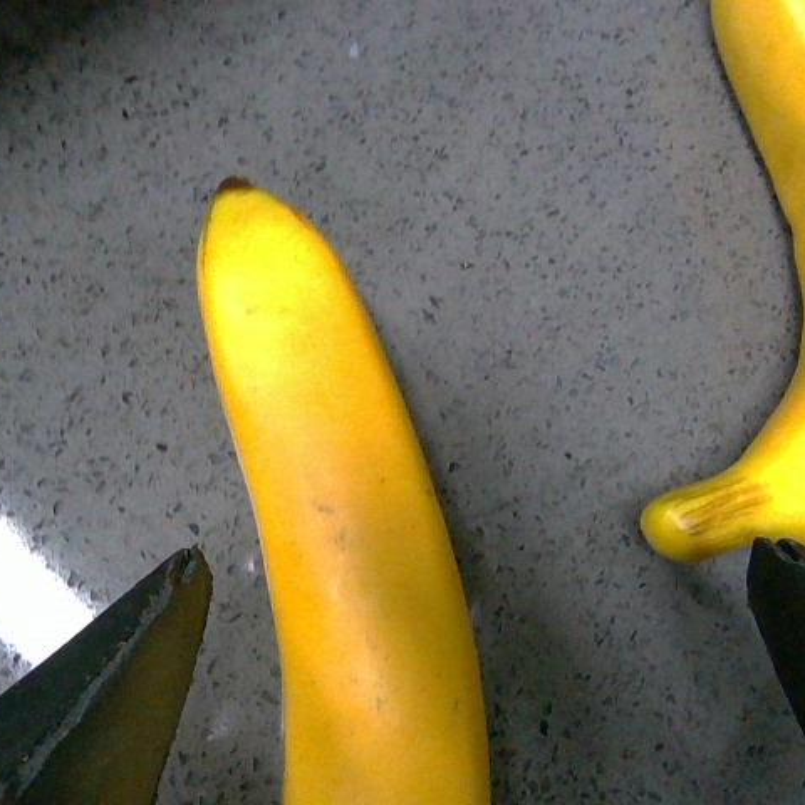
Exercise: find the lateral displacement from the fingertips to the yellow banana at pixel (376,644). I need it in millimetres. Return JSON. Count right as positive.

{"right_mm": -13}

